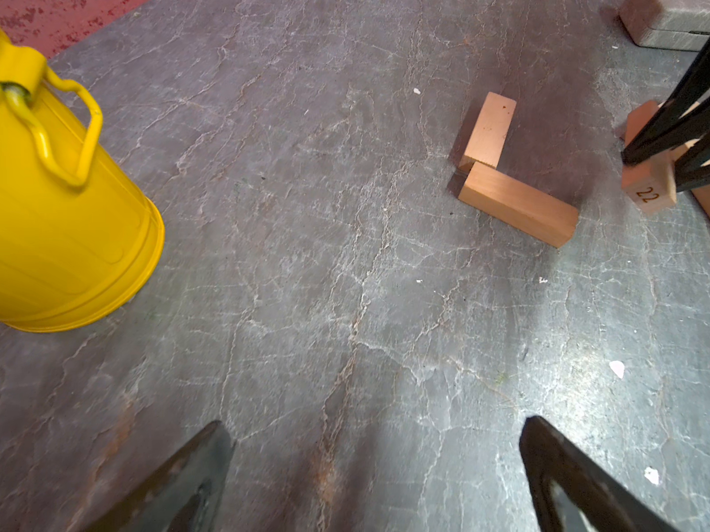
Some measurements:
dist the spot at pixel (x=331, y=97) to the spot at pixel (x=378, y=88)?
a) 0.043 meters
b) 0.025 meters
a) 0.043 meters
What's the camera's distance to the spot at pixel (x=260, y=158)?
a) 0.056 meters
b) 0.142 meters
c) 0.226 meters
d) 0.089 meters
c) 0.226 meters
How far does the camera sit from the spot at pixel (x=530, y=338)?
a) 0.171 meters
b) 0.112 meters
a) 0.171 meters
